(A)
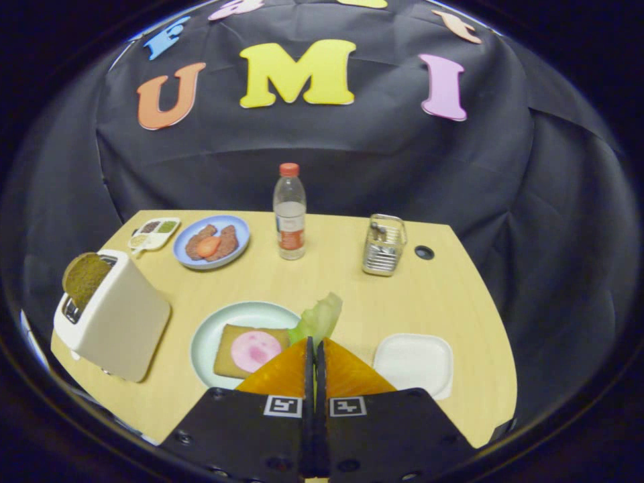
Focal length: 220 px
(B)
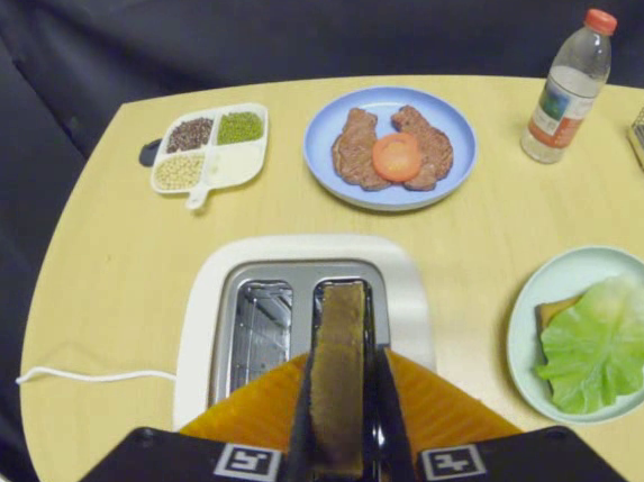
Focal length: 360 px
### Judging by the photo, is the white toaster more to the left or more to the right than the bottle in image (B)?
Left

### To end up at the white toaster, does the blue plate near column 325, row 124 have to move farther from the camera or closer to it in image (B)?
Closer

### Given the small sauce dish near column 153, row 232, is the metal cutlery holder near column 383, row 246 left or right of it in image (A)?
Right

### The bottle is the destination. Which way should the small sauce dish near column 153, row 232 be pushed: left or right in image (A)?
Right

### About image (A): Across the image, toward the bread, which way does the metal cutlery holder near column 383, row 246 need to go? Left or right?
Left

